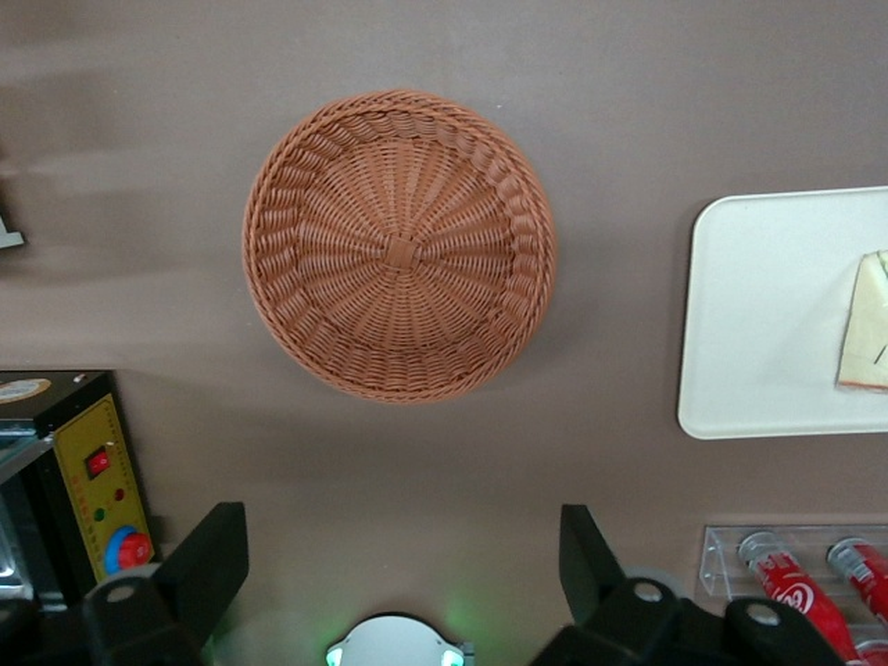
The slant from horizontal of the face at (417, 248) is 2°.
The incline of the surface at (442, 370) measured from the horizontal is 52°.
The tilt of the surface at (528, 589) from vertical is 90°.
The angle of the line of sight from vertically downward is 20°.
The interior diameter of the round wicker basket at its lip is 273 mm.
